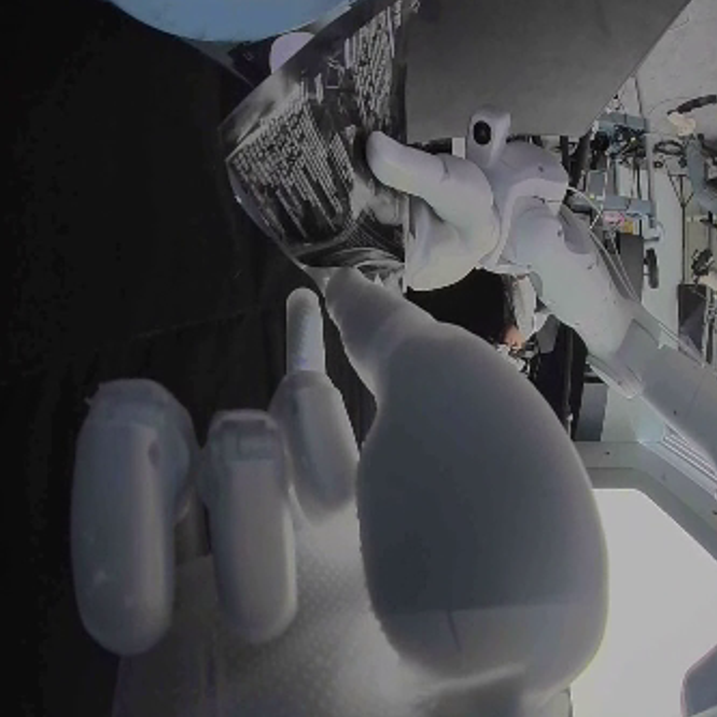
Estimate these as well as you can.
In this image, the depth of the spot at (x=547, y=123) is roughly 17.9 inches.
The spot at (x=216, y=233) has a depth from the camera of 29.6 inches.
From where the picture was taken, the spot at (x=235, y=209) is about 32.1 inches away.
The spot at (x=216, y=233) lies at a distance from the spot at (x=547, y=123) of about 33.7 inches.
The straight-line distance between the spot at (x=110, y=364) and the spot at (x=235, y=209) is 20.8 inches.
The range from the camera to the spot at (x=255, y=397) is 36.8 inches.
